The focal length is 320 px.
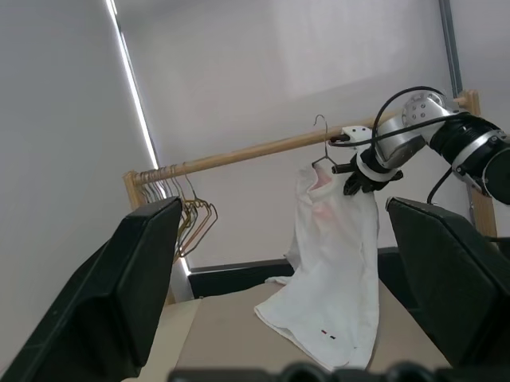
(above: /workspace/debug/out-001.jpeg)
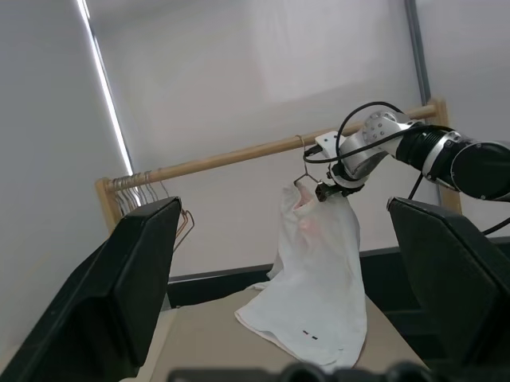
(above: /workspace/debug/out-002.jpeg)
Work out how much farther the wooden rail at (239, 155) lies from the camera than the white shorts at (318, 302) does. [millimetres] 160 mm
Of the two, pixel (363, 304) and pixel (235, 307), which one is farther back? pixel (235, 307)
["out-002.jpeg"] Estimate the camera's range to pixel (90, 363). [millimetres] 62 mm
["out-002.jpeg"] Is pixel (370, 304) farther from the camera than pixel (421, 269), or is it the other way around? pixel (370, 304)
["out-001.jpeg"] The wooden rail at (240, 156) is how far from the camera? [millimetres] 776 mm
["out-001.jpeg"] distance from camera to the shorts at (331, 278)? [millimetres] 618 mm
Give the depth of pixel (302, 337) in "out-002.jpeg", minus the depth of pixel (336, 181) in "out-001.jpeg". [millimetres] -95 mm
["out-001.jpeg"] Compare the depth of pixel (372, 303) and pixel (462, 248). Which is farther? pixel (372, 303)
